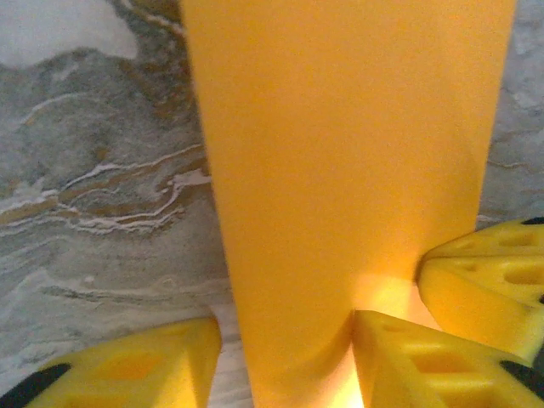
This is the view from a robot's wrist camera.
### camera to pixel (90,115) distance pls
Tell me briefly.
Somewhere near 6.2 centimeters.

### How far back from the lens is pixel (529,247)? Tell me briefly.
Depth: 9.9 centimeters.

### does pixel (82,126) exceed 10 centimeters in distance from the camera
No

### Ranking pixel (345,306) and pixel (127,135) by distance from the camera, which comes out farther? Tell me briefly.
That would be pixel (345,306).

### I'd like to know the distance between pixel (67,315) and pixel (127,135). Tell me briefly.
Roughly 4.4 centimeters.

### Depth estimate for pixel (204,254), please. Tell me briefly.
It's 8.2 centimeters away.

